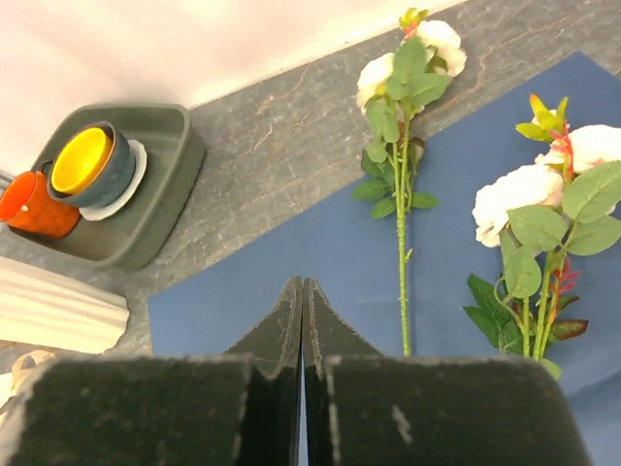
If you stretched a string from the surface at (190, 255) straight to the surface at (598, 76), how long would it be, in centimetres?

48.9

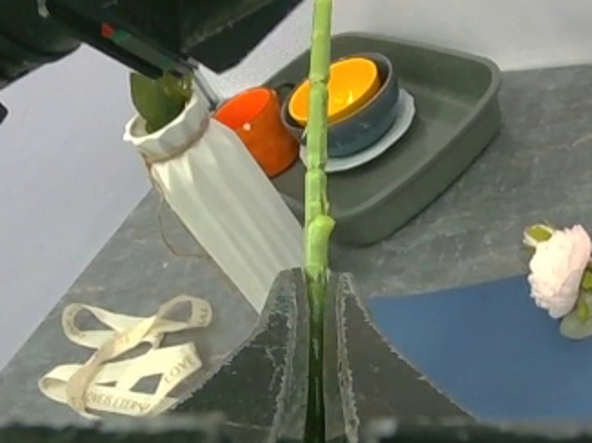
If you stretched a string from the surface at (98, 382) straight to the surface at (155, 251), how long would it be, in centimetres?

19.4

